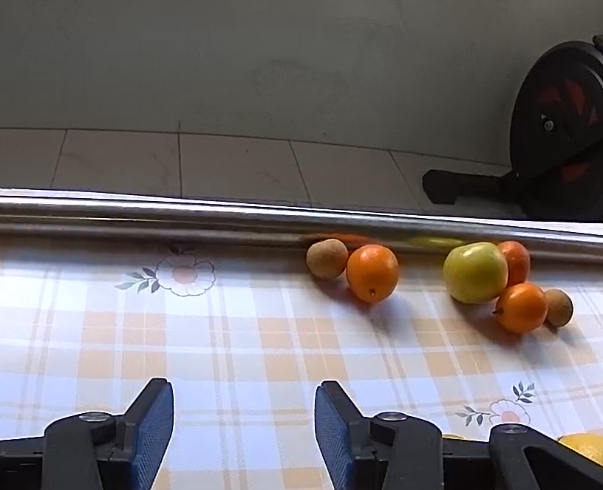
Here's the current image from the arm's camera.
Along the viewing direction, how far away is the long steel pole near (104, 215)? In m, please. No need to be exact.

0.35m.

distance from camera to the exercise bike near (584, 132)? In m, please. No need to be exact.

Its depth is about 1.13m.

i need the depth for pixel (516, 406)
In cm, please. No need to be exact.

It's 33cm away.

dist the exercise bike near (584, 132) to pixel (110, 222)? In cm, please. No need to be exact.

I get 113cm.

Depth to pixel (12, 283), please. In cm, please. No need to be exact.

Roughly 31cm.

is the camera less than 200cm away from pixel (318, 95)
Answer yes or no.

yes

